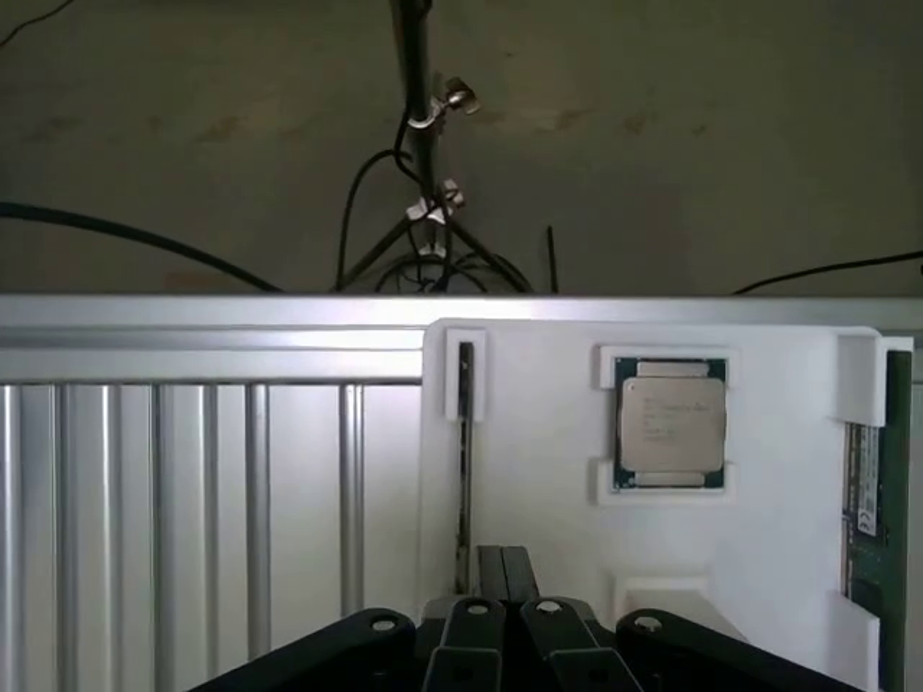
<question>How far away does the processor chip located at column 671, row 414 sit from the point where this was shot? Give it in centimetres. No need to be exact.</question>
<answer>Looking through the camera, the processor chip located at column 671, row 414 is about 22 cm away.</answer>
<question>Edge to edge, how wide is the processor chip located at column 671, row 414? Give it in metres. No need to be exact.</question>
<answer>The width of the processor chip located at column 671, row 414 is 0.04 m.</answer>
